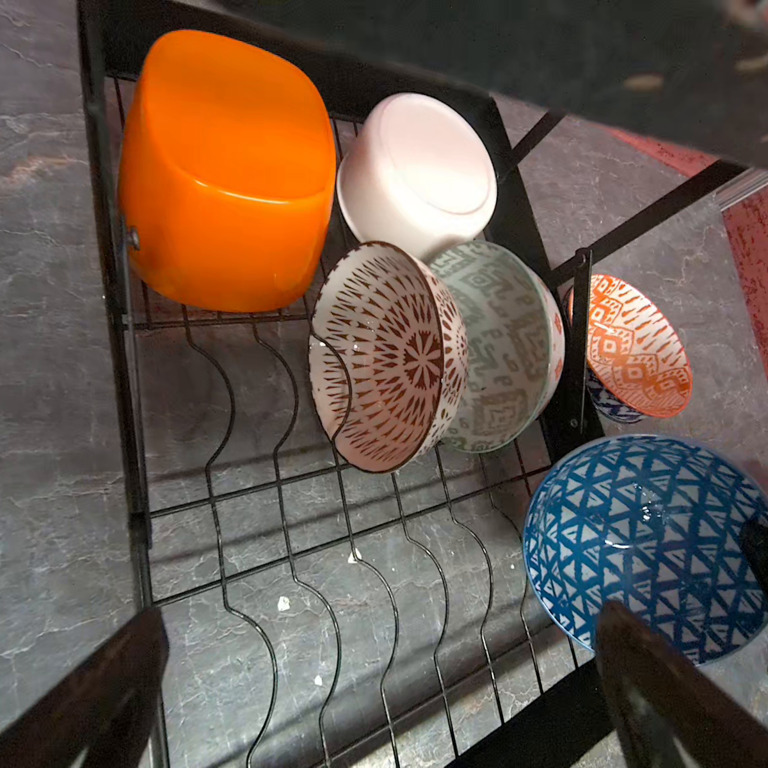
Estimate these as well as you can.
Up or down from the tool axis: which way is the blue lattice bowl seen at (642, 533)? Down
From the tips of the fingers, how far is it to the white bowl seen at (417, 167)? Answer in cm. Roughly 25.0 cm
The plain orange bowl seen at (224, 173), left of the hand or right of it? Left
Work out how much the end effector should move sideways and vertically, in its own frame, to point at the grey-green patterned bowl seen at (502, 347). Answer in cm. 8.7 cm right, 2.5 cm down
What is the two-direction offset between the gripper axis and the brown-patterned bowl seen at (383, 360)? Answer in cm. 0.5 cm right, 2.6 cm down
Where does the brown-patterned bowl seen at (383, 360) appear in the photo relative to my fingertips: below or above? Above
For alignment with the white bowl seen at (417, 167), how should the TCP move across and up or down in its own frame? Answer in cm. 2.7 cm right, 7.8 cm up
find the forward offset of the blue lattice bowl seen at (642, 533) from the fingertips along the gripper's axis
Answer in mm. Roughly 122 mm
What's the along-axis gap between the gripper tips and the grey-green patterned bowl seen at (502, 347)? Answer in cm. Roughly 21.1 cm
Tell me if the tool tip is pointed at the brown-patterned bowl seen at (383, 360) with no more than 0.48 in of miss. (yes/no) No
